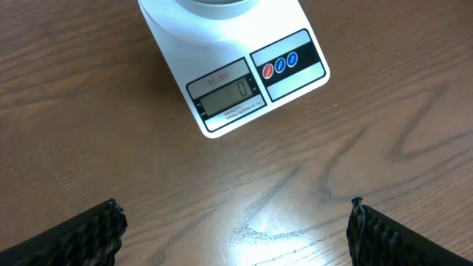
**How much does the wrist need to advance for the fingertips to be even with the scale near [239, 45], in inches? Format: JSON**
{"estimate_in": 7.4}

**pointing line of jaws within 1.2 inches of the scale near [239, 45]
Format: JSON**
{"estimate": false}

